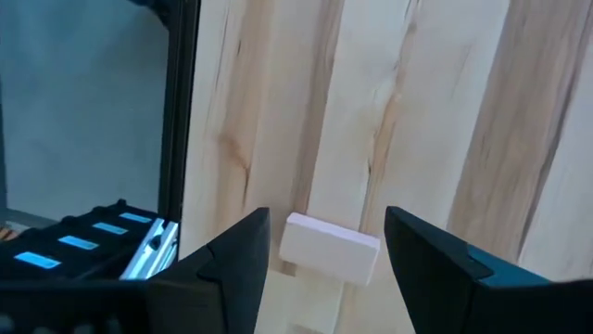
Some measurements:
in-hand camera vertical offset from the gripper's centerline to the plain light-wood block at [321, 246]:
down by 2.4 inches
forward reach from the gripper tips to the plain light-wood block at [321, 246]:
2.6 inches
